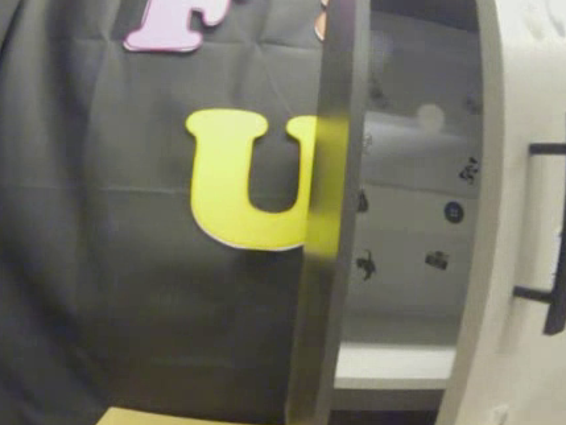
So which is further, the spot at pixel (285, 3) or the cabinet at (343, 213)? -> the spot at pixel (285, 3)
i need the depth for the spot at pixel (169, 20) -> about 930 mm
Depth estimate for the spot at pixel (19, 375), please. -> about 785 mm
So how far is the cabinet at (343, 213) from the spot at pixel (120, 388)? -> about 750 mm
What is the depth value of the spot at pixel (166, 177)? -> about 862 mm
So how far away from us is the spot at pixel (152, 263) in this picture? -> about 830 mm
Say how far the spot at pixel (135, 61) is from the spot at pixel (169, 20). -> about 156 mm
